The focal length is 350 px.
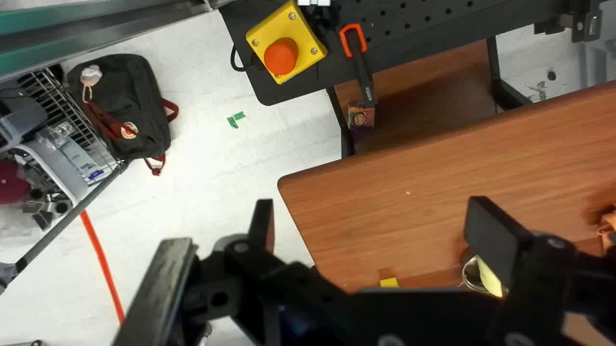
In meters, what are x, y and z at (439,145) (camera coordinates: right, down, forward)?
(0.188, -0.041, 0.508)

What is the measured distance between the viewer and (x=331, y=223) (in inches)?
23.63

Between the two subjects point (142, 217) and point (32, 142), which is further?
point (142, 217)

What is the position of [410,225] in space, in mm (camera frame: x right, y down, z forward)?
(170, 85, 589)

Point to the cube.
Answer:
(389, 282)

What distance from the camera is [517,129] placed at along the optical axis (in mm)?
486

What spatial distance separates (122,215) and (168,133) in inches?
20.50

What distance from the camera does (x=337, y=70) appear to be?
1.644 feet

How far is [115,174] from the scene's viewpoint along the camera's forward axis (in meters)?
1.330

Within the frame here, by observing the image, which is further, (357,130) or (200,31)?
(200,31)

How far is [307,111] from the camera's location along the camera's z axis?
50.15 inches

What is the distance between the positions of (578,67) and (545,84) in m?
0.103

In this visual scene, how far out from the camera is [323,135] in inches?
51.70

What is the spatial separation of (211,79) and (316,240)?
0.837 m

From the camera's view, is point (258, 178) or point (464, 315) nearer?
point (464, 315)

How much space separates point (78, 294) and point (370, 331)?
225.4cm

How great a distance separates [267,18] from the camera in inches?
17.43

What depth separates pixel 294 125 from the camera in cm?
130.2
